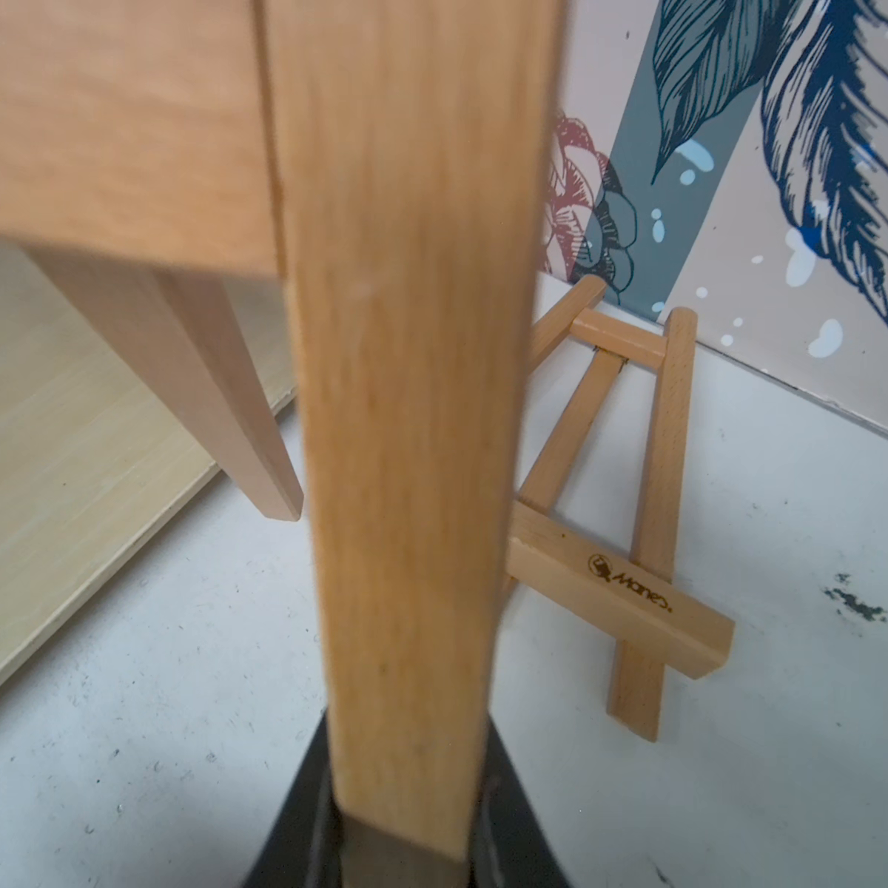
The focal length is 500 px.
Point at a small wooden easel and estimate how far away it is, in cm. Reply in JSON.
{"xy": [619, 590], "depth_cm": 21.6}
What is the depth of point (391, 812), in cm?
6.7
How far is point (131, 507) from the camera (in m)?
0.264
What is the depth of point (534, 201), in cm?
4.0
